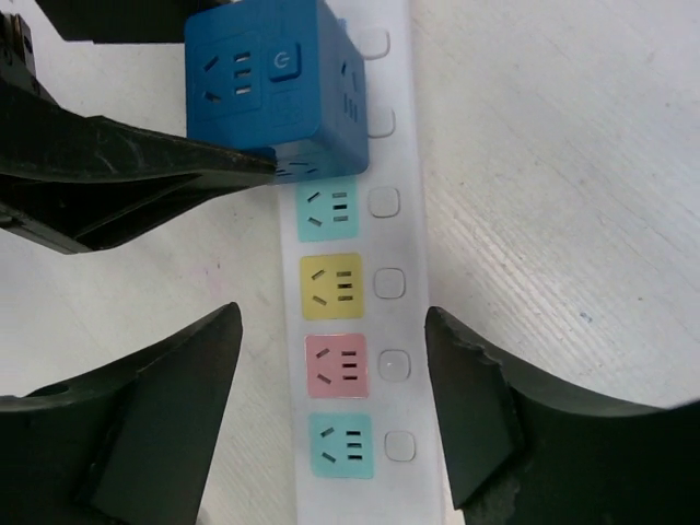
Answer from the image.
* **camera-to-spot at (665, 105) distance (inches):** 8.6
* **measured depth of the spot at (492, 222) (inches):** 9.3
* **estimated 3D distance, the spot at (153, 141) to the spot at (442, 260) (inches):** 6.4
* **range to the spot at (314, 168) (inches):** 7.8
* **more distant of the spot at (153, 141) / the spot at (442, 260):** spot at (442, 260)
* **the spot at (377, 287) depth from viewpoint (inches):** 8.7
* **the spot at (455, 126) z distance from camera (inches):** 9.5
* **the spot at (377, 287) ↔ the spot at (314, 168) distance (inches):** 2.7
